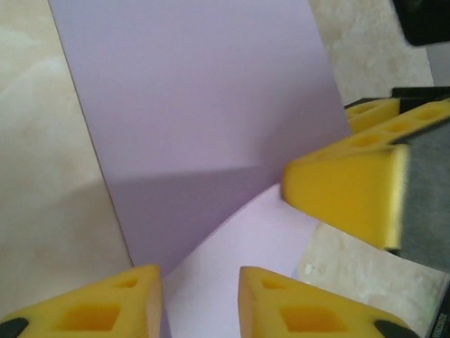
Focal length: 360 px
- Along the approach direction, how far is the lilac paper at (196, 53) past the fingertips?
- 0.070 m
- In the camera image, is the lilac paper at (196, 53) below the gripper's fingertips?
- no
